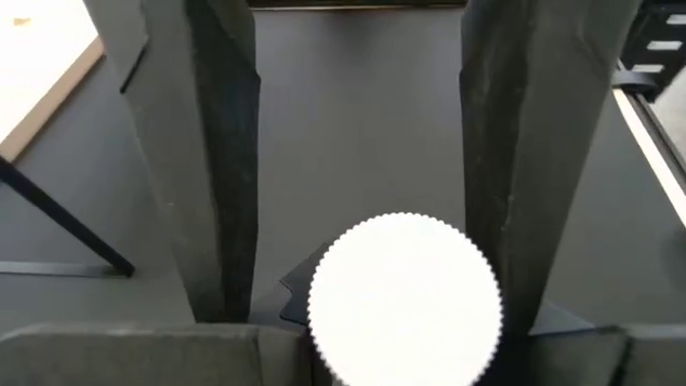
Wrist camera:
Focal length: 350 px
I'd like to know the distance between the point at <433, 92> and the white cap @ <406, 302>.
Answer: Best guess: 0.437 m.
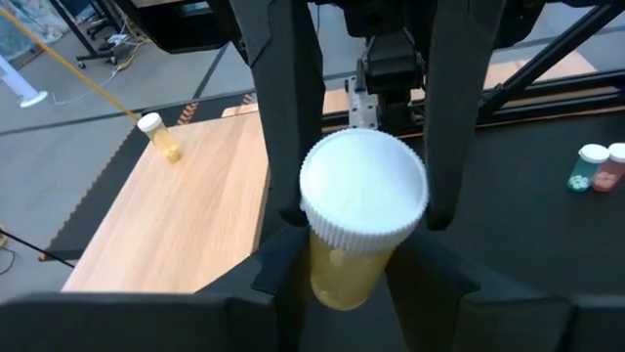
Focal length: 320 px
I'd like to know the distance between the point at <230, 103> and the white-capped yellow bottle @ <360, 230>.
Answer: Best guess: 2.613 m.
